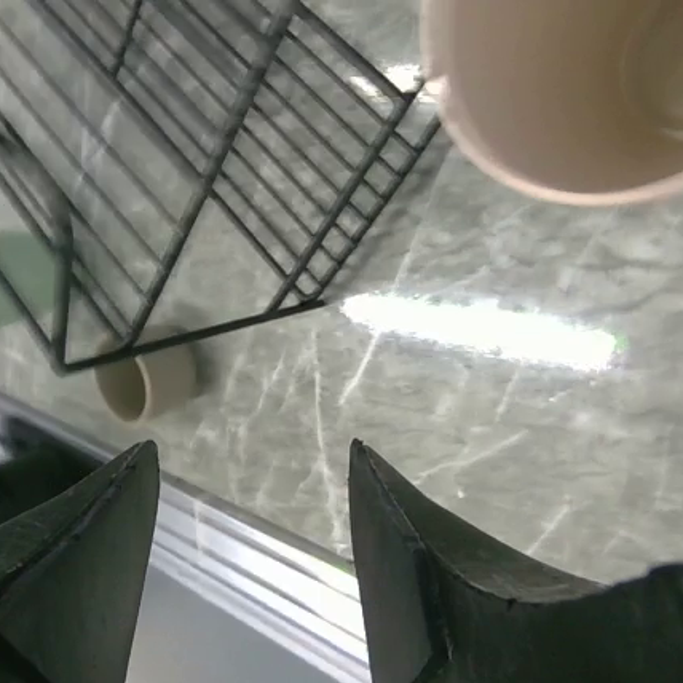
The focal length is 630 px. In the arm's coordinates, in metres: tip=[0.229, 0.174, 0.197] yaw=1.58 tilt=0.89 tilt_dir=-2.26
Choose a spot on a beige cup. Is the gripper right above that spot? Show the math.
Beige cup: pixel (602, 102)
Where the gripper would land: (556, 316)
Offset right in the image: about 0.014 m
Offset up in the image: about 0.085 m
Image right, in the arm's axes = (cos(yaw), sin(yaw)) = (cos(1.58), sin(1.58)) = (-0.009, 1.000)
Image up, in the arm's axes = (-sin(yaw), cos(yaw)) = (-1.000, -0.009)
Move = offset right * image right + offset up * image up = 0.014 * (-0.009, 1.000) + 0.085 * (-1.000, -0.009) = (-0.085, 0.013) m
Target = tip + move = (0.229, 0.174) + (-0.085, 0.013) = (0.144, 0.187) m
Length of the move = sqrt((-0.085)^2 + 0.013^2) = 0.086 m
Lined up (within 0.02 m)? 0.086 >= 0.02, so no
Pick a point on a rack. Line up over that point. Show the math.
Rack: pixel (268, 123)
Where the gripper would land: (556, 316)
Offset right in the image: about -0.168 m
Offset up in the image: about 0.083 m
Image right, in the arm's axes = (cos(yaw), sin(yaw)) = (cos(1.58), sin(1.58)) = (-0.009, 1.000)
Image up, in the arm's axes = (-sin(yaw), cos(yaw)) = (-1.000, -0.009)
Move = offset right * image right + offset up * image up = -0.168 * (-0.009, 1.000) + 0.083 * (-1.000, -0.009) = (-0.081, -0.169) m
Target = tip + move = (0.229, 0.174) + (-0.081, -0.169) = (0.148, 0.005) m
Length of the move = sqrt((-0.081)^2 + (-0.169)^2) = 0.187 m
Lined up before moving (within 0.02 m)? 0.187 >= 0.02, so no
